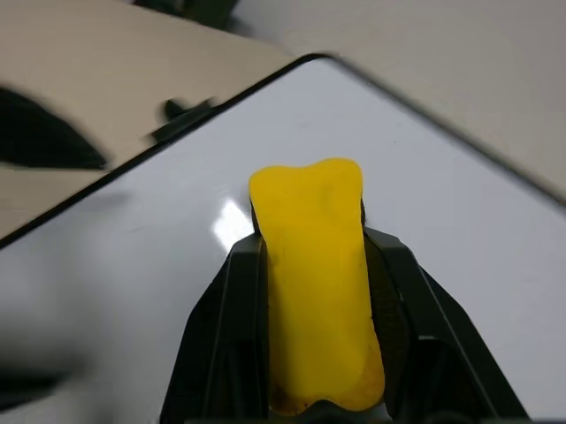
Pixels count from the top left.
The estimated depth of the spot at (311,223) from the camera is 0.099m.
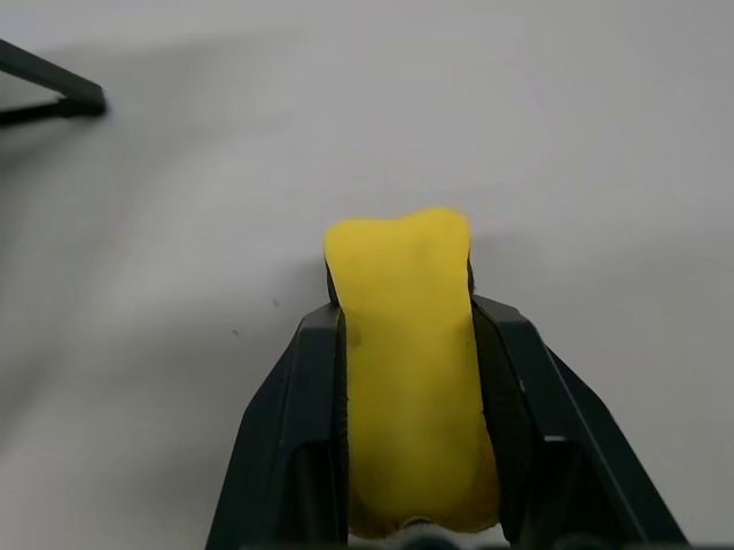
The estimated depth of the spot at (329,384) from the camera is 0.067m.
